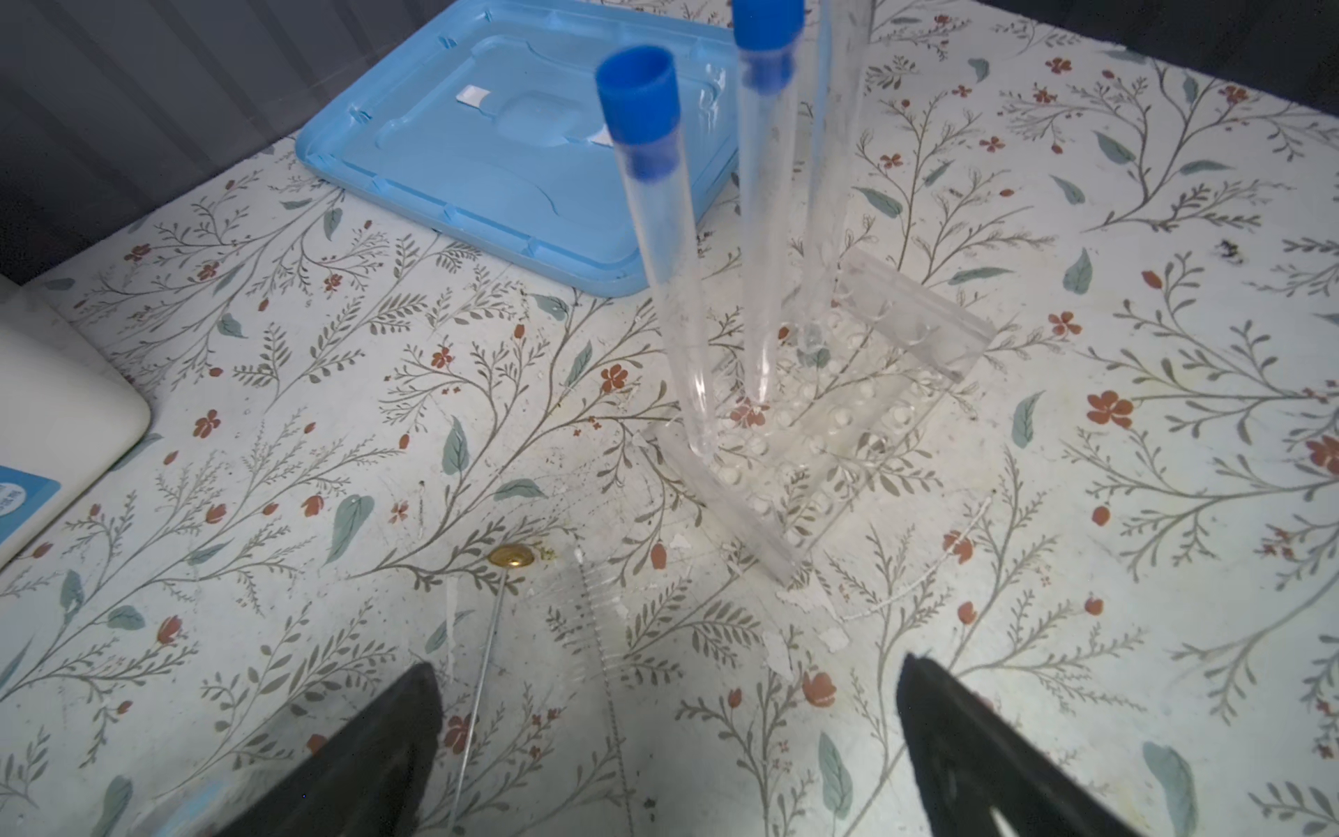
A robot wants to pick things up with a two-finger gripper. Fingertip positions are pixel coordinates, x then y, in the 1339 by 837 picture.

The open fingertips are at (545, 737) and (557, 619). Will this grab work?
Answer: No

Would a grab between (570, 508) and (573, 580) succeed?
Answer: No

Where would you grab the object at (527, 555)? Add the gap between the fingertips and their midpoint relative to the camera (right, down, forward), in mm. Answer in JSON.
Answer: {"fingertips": [[515, 522], [517, 594]], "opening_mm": 31, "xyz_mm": [-70, 59, 215]}

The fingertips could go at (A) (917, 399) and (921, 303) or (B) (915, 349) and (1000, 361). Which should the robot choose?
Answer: B

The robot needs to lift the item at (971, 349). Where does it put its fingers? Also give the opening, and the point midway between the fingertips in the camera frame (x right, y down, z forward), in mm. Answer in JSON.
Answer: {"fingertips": [[908, 349], [1008, 363]], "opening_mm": 44, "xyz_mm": [140, -29, 229]}

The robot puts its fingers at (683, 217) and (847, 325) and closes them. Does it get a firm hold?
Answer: No

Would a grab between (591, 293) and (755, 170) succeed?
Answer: Yes

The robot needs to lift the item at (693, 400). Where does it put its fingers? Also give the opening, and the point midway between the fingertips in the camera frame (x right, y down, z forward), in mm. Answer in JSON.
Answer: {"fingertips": [[623, 266], [729, 204]], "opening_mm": 29, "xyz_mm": [2, -40, 109]}

